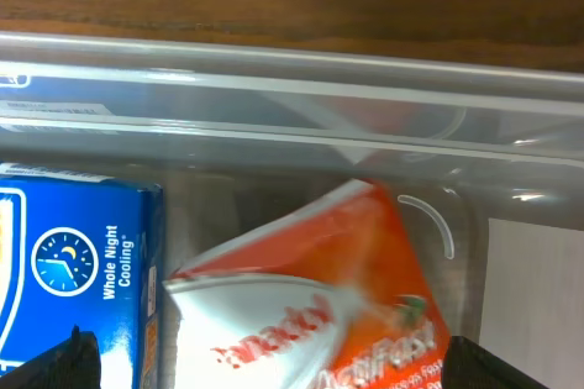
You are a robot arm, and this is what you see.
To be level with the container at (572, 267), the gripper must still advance 6.1 centimeters.
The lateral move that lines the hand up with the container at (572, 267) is 11.7 centimeters to the right.
